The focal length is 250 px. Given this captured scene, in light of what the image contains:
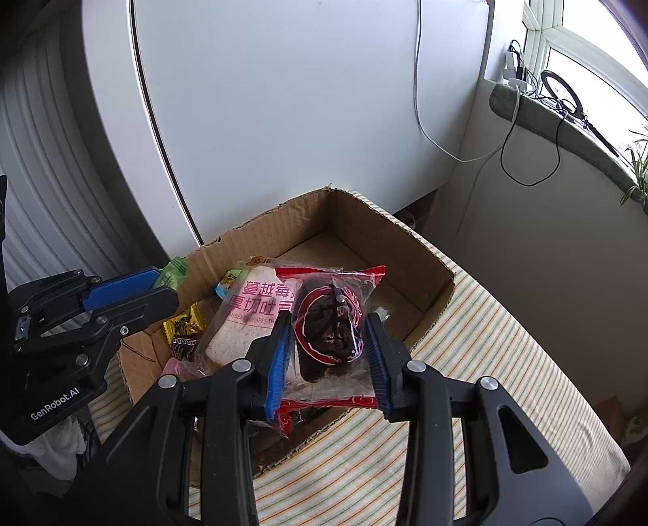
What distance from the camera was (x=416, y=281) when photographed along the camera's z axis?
0.733 feet

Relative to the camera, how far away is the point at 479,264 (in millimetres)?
626

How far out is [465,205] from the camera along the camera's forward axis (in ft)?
1.926

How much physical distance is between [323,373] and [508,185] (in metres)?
0.601

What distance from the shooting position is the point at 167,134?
16.2 cm

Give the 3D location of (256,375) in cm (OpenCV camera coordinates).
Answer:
(-2.3, 4.0, 7.6)

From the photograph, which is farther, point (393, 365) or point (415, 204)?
point (415, 204)

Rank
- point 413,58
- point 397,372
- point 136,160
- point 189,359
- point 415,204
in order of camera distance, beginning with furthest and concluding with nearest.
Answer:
point 415,204 → point 413,58 → point 189,359 → point 136,160 → point 397,372

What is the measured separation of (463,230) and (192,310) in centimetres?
67.8

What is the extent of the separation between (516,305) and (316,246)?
0.638 metres

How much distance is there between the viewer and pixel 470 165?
522 millimetres

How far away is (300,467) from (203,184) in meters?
0.267

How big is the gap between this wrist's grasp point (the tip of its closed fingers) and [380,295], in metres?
0.124

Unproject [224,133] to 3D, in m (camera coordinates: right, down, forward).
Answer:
(-0.094, -0.115, 0.200)

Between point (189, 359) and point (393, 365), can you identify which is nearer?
point (393, 365)

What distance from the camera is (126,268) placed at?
329 millimetres

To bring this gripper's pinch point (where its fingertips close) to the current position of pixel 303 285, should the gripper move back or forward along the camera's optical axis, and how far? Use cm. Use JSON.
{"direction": "back", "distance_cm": 1.9}

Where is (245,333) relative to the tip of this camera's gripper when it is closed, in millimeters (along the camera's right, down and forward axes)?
(-54, 15, 25)

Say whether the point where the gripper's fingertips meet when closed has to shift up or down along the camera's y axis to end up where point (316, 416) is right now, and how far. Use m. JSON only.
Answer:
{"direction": "down", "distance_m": 0.081}

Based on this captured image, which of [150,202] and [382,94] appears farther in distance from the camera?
[382,94]

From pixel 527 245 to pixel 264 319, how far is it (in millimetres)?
625

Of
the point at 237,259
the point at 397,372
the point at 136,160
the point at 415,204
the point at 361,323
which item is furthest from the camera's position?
the point at 415,204

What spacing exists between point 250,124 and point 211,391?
0.748ft

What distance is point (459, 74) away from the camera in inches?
13.35

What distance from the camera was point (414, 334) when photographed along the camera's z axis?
0.612ft

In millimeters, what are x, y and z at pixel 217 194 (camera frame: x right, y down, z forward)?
(-112, -65, 238)

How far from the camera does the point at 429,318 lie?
18.8cm
